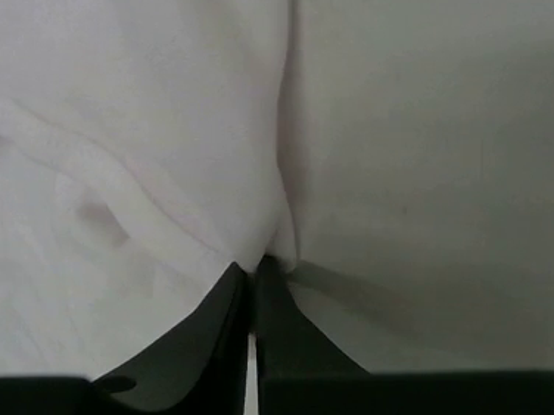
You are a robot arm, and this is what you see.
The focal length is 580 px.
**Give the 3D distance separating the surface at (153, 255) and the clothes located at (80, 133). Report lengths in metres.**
Best guess: 0.05 metres.

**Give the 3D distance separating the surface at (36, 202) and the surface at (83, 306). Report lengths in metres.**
Best guess: 0.04 metres.

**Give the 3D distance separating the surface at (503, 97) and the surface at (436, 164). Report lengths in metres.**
Best guess: 0.02 metres.

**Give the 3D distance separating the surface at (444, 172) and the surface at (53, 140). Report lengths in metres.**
Best guess: 0.13 metres.

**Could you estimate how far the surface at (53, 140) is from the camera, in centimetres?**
About 19 centimetres from the camera.

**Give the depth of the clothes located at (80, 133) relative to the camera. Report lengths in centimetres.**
I'd estimate 18 centimetres.

